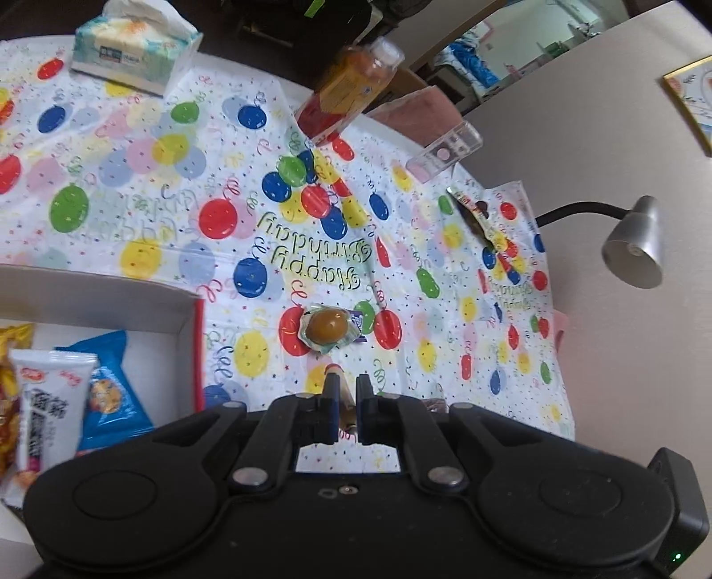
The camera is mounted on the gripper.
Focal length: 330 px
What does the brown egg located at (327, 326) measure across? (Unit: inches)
Close to 1.7 in.
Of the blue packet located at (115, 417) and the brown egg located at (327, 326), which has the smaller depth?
I'd say the blue packet.
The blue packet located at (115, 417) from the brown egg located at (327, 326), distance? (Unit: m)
Looks like 0.221 m.
